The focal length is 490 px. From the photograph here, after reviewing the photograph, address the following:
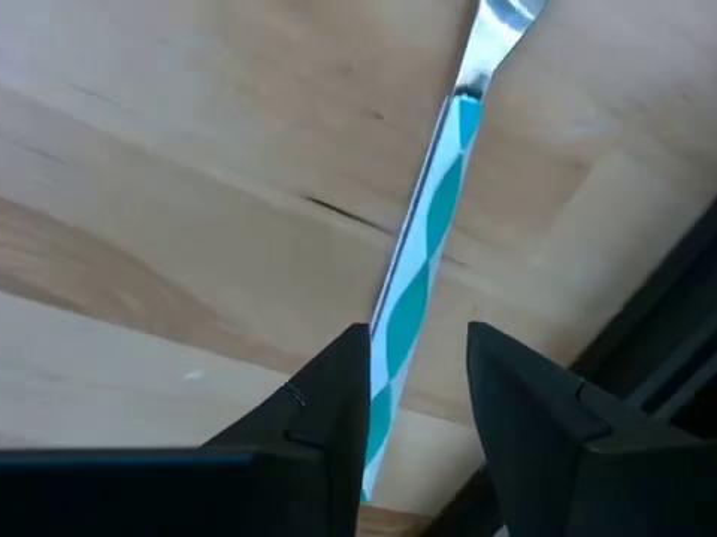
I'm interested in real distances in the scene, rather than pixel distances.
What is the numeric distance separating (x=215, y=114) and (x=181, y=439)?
0.300 ft

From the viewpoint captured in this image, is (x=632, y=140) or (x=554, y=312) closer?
(x=632, y=140)

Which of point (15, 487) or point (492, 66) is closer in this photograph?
point (15, 487)

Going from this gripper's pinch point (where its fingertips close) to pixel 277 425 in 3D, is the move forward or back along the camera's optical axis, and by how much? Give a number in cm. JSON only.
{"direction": "back", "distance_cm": 4.6}

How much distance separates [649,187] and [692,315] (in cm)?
3.5

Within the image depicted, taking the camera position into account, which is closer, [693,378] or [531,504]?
[531,504]

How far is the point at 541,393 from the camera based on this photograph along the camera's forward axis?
2.81 inches

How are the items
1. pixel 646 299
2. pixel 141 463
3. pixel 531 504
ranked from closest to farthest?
pixel 141 463
pixel 531 504
pixel 646 299

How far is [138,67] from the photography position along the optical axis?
0.290 ft

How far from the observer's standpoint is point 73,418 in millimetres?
129

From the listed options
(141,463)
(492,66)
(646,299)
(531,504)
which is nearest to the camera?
(141,463)

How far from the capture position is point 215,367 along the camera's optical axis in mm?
126

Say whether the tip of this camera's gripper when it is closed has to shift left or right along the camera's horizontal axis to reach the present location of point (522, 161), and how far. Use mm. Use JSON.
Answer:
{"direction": "right", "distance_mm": 21}

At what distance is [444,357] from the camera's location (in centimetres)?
13.4

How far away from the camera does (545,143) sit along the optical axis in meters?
0.104

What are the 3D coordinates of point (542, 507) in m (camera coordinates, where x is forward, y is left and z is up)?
(0.070, -0.027, -0.035)

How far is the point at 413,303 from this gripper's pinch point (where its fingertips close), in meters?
0.016

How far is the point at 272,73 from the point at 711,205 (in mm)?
109

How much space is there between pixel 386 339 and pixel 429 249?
0.027 metres

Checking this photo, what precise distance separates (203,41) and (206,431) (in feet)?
0.331

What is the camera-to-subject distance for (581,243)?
0.391 feet

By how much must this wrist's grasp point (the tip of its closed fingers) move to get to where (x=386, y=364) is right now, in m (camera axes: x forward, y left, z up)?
(0.020, 0.008, -0.008)

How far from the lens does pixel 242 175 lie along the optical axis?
10.1 cm

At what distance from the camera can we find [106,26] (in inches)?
3.32

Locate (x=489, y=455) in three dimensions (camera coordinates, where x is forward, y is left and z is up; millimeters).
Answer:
(92, -25, -36)

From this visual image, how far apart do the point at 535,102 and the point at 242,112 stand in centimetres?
5.9

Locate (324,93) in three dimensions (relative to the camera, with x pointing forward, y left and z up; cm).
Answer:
(9.4, 0.6, 3.4)
